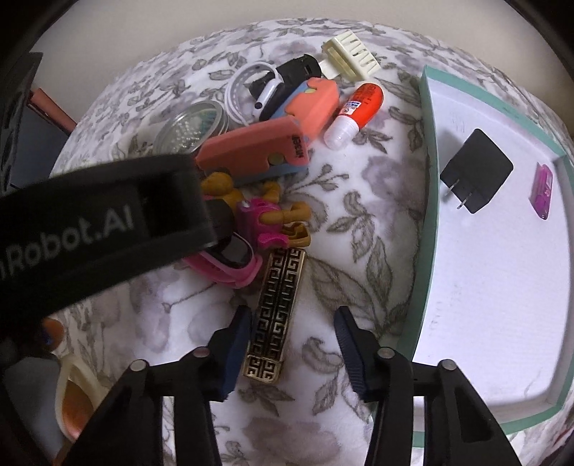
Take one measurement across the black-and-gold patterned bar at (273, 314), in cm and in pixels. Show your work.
Real size: about 2.1 cm
Edges: (255, 310), (291, 318)
Size in pixels = sqrt((291 - 255)^2 + (318 - 310)^2) = 37 px
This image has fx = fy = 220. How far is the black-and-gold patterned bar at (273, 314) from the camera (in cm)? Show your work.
Distance = focal length * real size / size in pixels = 220 * 2.1 / 37 = 12.5 cm
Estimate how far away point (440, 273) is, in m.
0.115
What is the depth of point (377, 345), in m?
0.081
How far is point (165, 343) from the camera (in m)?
0.140
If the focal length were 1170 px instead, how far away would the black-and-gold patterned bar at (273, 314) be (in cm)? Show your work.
Distance = focal length * real size / size in pixels = 1170 * 2.1 / 37 = 66.4 cm
